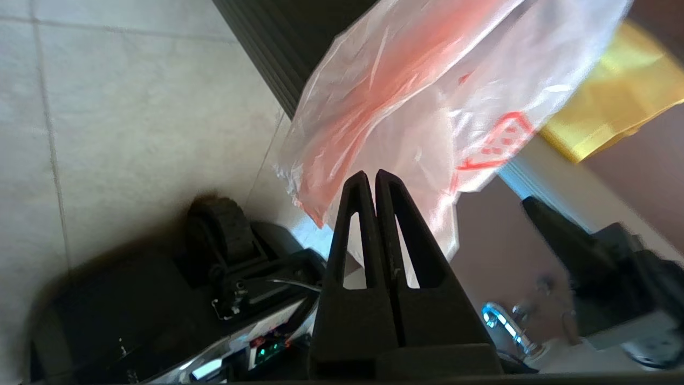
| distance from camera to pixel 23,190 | 413 millimeters. |
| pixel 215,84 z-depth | 463 millimeters. |
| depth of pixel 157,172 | 512 millimeters. |
